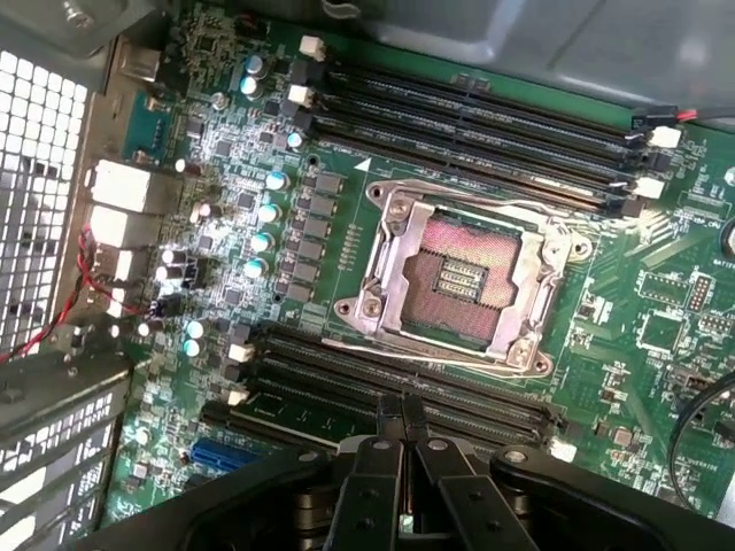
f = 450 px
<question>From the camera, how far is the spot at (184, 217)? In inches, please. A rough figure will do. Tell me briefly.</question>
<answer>9 inches.</answer>
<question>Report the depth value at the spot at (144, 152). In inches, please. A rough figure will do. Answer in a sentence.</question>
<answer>Its depth is about 8 inches.</answer>
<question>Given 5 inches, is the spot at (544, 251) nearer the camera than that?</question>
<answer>no</answer>
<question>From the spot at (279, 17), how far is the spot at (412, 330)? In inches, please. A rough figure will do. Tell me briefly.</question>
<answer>Roughly 6 inches.</answer>
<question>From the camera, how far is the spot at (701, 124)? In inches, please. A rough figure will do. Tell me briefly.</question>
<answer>Around 7 inches.</answer>
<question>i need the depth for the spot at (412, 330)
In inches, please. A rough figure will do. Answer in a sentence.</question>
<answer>It's about 8 inches away.</answer>
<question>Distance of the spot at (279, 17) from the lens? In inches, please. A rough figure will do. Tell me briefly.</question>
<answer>Around 8 inches.</answer>
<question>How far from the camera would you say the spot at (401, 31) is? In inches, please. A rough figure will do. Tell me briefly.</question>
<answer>8 inches or so.</answer>
